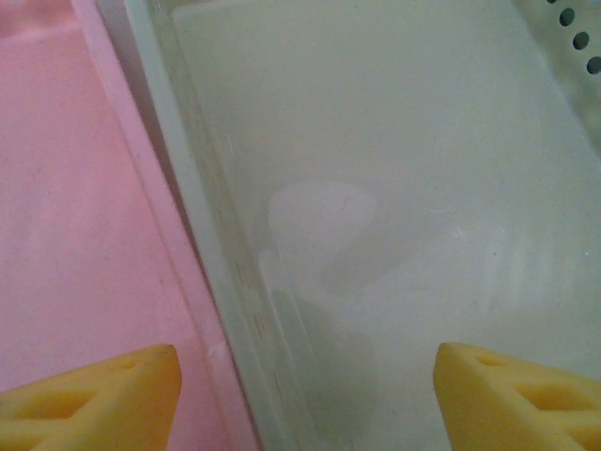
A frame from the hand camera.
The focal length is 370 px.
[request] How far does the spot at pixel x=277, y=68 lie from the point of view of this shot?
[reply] I'd estimate 0.184 m.
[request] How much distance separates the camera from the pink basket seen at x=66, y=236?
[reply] 0.157 m, roughly.
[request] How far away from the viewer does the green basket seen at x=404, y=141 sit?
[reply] Maybe 0.183 m.
